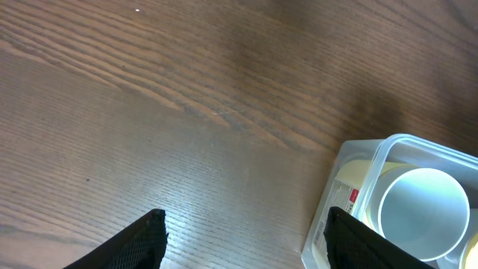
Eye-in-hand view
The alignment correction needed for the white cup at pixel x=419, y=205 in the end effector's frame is 17.4 cm right and 9.2 cm down.
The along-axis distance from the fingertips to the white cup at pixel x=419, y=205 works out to 10.9 cm.
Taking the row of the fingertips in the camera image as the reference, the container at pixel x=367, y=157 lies above it.
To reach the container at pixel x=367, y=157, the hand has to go right.
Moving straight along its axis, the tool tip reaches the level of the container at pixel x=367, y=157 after 12.4 cm.
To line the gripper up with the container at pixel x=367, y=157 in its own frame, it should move 12.0 cm right and 4.6 cm down.
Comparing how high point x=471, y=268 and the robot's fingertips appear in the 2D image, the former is lower.
